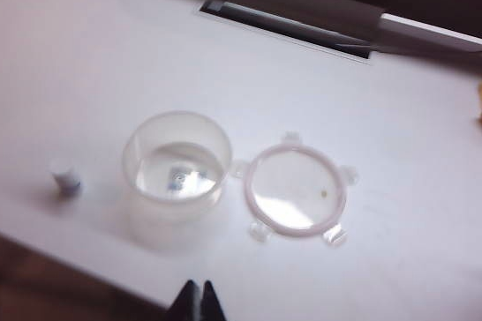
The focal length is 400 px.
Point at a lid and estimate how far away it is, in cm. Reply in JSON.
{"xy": [294, 186], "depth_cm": 61.0}
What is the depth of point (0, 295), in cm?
114.8
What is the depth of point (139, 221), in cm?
57.1
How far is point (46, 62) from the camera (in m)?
0.745
